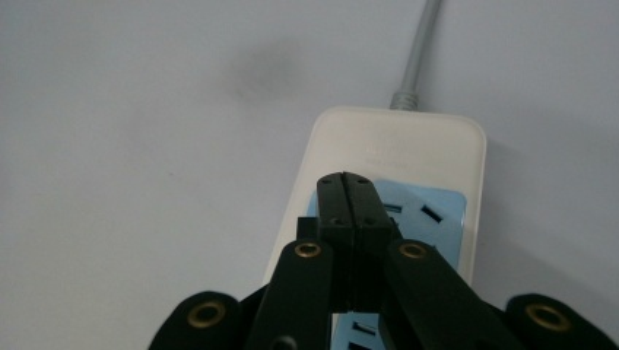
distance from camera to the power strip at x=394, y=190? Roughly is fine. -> 5 in
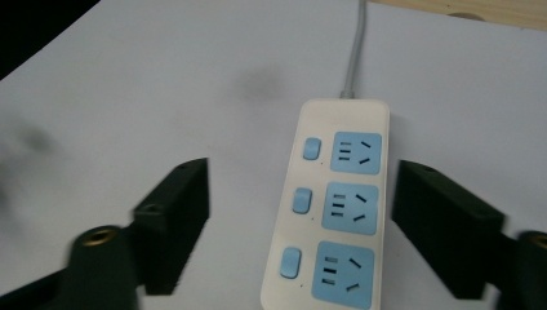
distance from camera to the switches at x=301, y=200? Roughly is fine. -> 8 in
